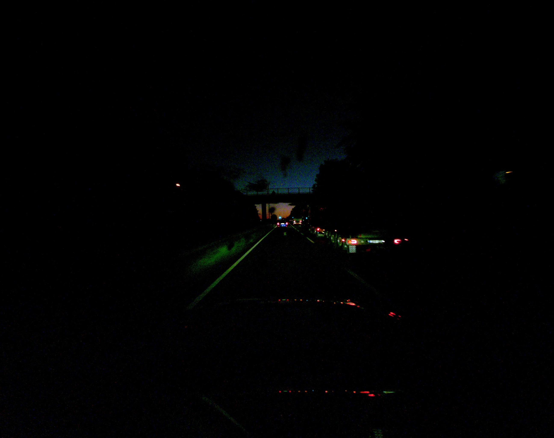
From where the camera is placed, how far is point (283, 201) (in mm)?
39667

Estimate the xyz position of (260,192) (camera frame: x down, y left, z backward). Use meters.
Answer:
(-4.37, 3.47, -35.76)

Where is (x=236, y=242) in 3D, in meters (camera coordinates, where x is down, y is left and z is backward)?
(1.02, 1.86, -8.78)

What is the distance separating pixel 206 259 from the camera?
5829 millimetres

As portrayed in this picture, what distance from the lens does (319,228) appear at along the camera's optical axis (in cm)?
1454

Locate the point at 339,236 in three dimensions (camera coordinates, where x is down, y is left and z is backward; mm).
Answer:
(793, -2549, -9050)

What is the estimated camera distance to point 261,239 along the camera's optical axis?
14.9 meters

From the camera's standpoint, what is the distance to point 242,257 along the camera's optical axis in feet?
26.8

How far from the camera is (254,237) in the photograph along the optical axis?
590 inches

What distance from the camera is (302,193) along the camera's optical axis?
3535 centimetres

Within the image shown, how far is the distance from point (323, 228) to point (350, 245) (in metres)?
4.79

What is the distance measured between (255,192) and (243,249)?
26570 mm

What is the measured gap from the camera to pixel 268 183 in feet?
181

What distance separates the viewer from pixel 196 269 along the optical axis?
5040 mm
